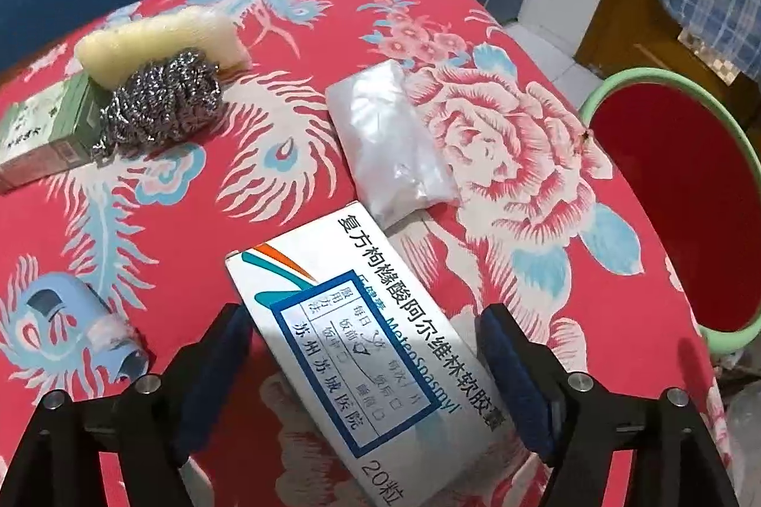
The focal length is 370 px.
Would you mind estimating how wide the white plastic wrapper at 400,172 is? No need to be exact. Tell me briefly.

I'd put it at 3cm.

